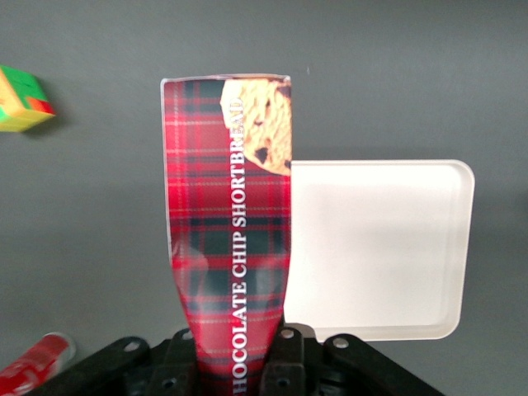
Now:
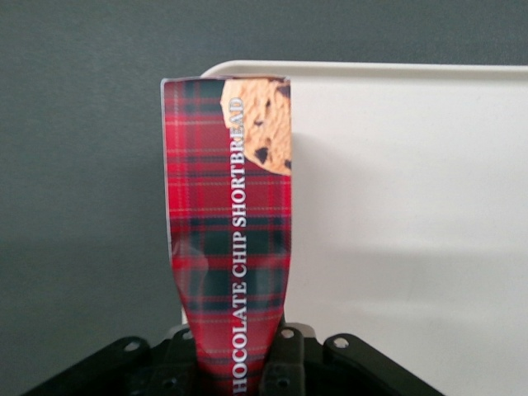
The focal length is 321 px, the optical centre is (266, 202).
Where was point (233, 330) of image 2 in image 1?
moved
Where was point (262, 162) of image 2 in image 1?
moved
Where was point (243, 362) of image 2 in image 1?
moved
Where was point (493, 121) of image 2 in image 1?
[339, 188]
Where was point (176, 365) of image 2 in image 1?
on the gripper
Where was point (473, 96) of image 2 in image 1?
[329, 177]
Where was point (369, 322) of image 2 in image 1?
hidden
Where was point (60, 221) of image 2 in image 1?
[142, 236]
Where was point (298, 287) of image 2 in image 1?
hidden
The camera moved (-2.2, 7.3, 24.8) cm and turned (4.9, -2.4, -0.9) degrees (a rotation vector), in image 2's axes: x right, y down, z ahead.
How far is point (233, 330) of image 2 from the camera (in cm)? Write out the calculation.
In image 1: it moved, so can't triangulate
Depth ≈ 10.1 cm
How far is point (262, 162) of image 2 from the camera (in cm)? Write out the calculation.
In image 1: it moved, so can't triangulate
Depth ≈ 9.8 cm
